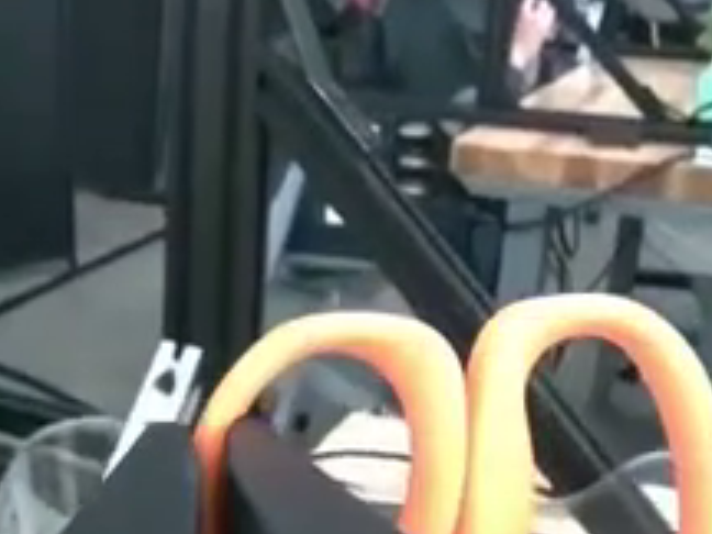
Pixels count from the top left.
**Question:** Would point 60,140 be more than 500 cm from the camera in this shot? (yes/no)
**Answer:** no

**Question:** Would point 285,163 be more than 30 cm from the camera in this shot? (yes/no)
**Answer:** yes

**Question:** Would point 351,426 be more than 100 cm from the camera in this shot? (yes/no)
**Answer:** no

